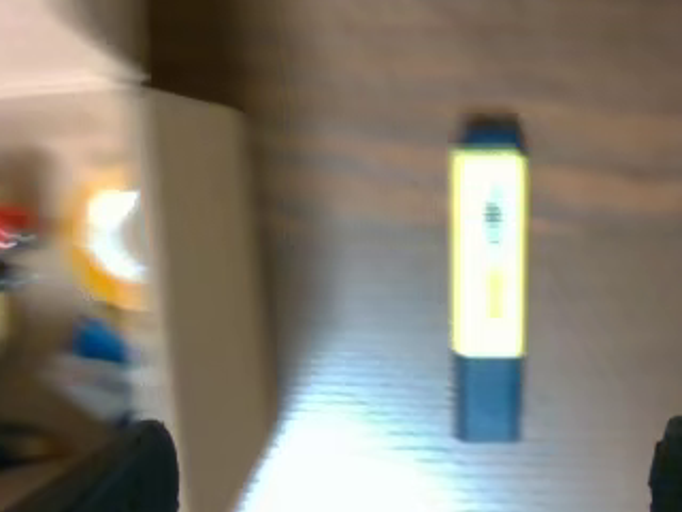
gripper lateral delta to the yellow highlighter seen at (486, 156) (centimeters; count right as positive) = 2.8
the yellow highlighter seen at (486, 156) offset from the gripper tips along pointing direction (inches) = 6.4
